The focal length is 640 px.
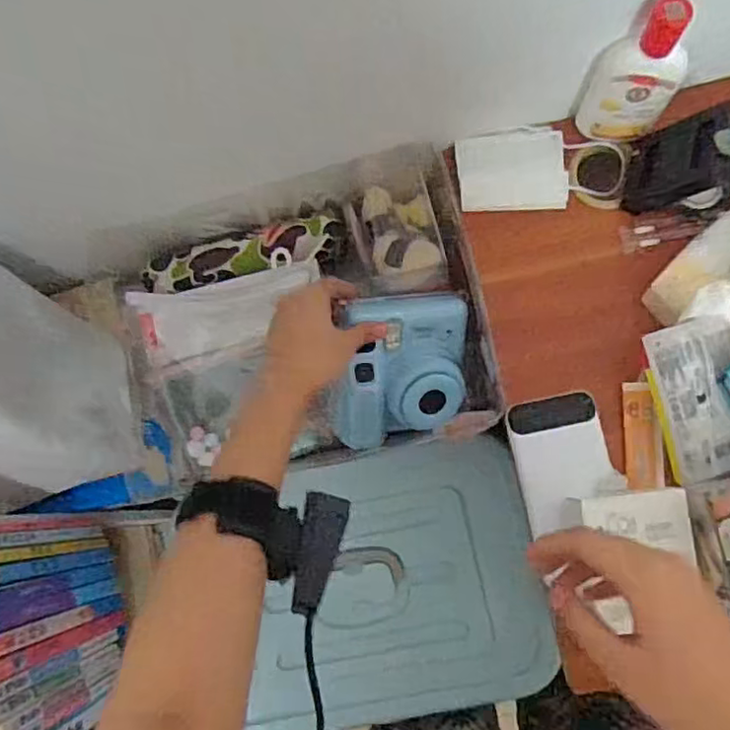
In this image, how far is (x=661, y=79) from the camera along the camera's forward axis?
45.1cm

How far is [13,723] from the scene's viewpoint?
1.377ft

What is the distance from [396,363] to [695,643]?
29.6cm

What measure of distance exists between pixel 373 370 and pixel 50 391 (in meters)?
0.25

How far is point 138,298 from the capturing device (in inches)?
20.56

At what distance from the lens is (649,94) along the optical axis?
46.0 cm

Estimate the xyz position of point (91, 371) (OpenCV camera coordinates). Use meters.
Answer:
(-0.228, 0.006, 0.539)

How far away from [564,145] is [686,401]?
22.5 centimetres

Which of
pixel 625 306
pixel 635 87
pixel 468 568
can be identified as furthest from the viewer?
pixel 468 568

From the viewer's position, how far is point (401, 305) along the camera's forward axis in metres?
0.51

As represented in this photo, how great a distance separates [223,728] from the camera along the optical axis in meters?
0.29

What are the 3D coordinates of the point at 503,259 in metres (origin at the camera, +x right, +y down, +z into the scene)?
(0.113, -0.085, 0.524)

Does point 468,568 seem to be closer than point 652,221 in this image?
No

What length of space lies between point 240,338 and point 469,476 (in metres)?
0.23

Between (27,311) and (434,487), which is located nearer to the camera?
(27,311)

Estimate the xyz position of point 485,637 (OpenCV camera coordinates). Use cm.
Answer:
(10.7, 24.1, 55.1)

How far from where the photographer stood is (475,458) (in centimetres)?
56.6

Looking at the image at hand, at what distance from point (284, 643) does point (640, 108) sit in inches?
20.38

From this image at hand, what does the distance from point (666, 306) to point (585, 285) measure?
2.82 inches

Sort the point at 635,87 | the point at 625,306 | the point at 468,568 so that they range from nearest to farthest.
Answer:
the point at 635,87, the point at 625,306, the point at 468,568

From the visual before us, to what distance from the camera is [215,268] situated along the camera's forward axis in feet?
1.85

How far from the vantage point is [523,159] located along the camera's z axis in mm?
520
